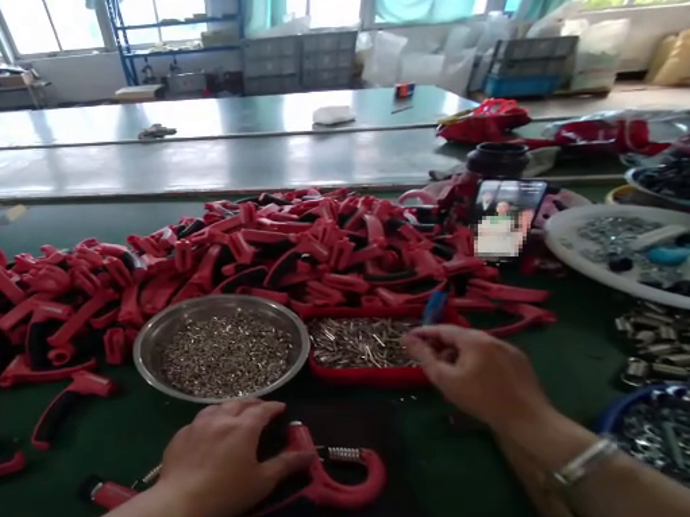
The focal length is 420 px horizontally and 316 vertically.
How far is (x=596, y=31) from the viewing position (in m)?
5.07

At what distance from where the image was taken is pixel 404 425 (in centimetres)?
42.4

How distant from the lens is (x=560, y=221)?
776 mm

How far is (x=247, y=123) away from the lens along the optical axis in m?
6.08

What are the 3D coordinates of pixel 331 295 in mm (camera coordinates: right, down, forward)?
(-20, 60, 532)

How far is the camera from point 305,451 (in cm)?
34.0

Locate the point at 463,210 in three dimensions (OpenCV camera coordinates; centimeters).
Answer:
(15.8, -9.2, 68.7)

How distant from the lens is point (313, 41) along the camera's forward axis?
4482mm

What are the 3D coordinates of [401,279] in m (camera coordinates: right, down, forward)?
(0.064, 0.036, 0.573)

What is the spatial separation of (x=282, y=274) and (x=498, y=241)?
1.057 ft

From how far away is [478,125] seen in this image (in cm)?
129.4

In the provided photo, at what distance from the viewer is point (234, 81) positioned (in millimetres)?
4834

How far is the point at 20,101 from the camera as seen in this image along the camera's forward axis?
4826 mm
